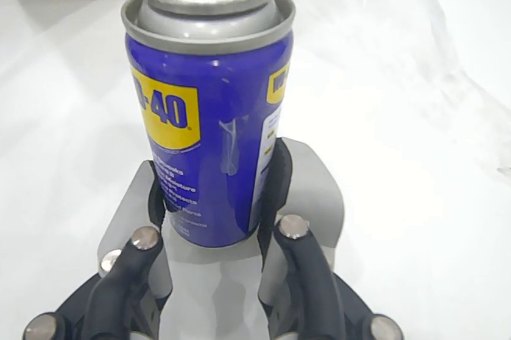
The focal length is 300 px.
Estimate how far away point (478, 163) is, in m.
0.144
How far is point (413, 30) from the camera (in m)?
0.183
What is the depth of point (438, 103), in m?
0.160
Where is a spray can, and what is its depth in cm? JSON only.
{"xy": [209, 20], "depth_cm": 6.4}
